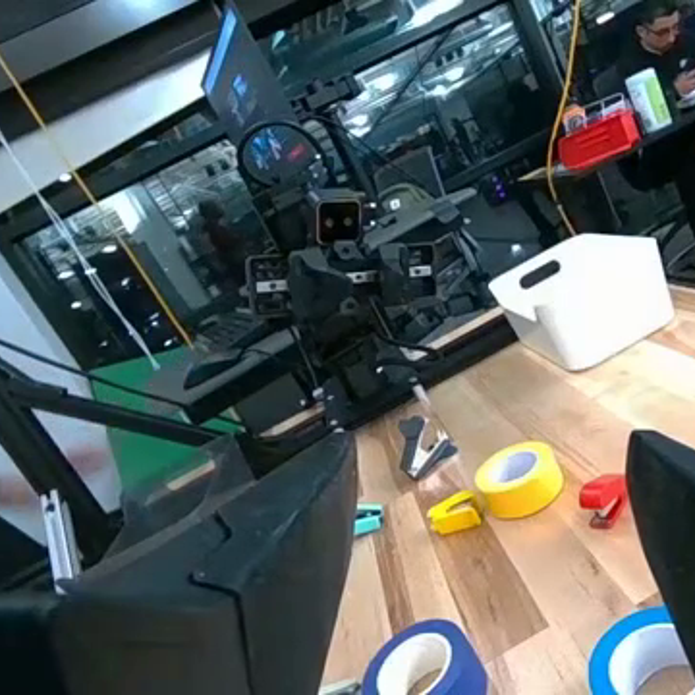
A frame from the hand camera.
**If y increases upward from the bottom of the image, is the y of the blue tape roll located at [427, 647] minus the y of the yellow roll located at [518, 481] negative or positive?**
negative

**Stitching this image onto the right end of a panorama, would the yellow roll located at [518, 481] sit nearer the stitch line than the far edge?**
no

